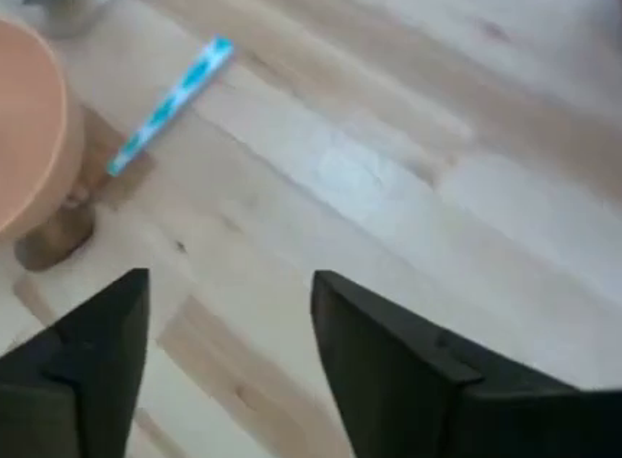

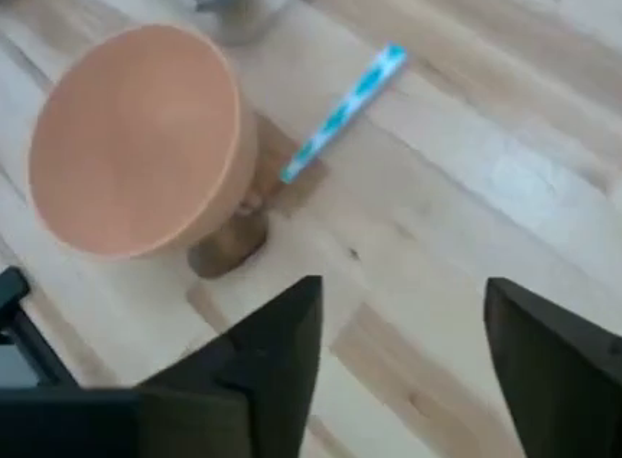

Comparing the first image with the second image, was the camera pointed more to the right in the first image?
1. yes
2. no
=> 1.
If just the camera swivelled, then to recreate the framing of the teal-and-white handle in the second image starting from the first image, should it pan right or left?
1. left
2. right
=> 1.
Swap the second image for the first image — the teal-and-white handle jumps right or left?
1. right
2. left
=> 2.
